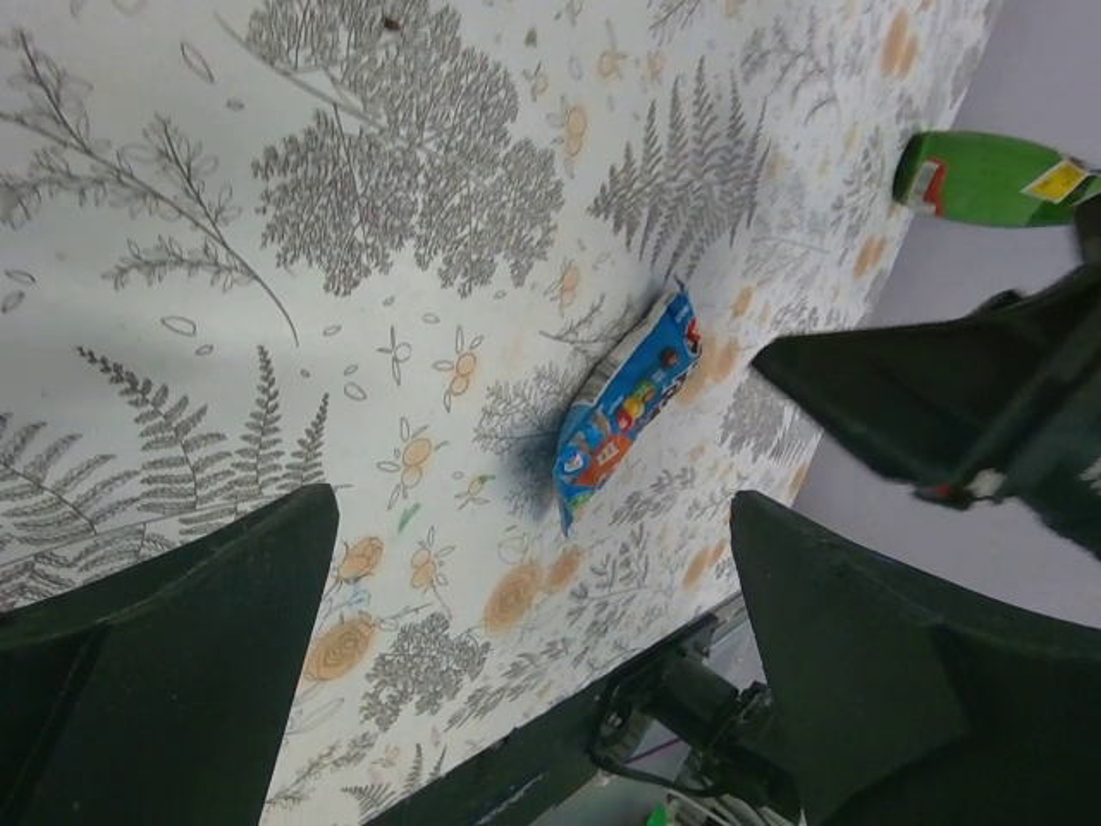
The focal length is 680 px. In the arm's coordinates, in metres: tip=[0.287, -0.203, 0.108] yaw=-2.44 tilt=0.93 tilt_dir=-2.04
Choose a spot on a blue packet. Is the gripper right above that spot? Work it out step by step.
Blue packet: at (628, 388)
Going straight down, the gripper lands at: (299, 379)
Offset right in the image ~ 0.141 m
Offset up in the image ~ -0.055 m
Image right, in the arm's axes = (cos(yaw), sin(yaw)) = (cos(-2.44), sin(-2.44)) = (-0.764, -0.645)
Image up, in the arm's axes = (-sin(yaw), cos(yaw)) = (0.645, -0.764)
Move = offset right * image right + offset up * image up = 0.141 * (-0.764, -0.645) + (-0.055) * (0.645, -0.764) = (-0.143, -0.049) m
Target = tip + move = (0.287, -0.203) + (-0.143, -0.049) = (0.144, -0.252) m
Distance to move = sqrt((-0.143)**2 + (-0.049)**2) = 0.151 m
Lined up (within 0.02 m)? 0.151 >= 0.02, so no
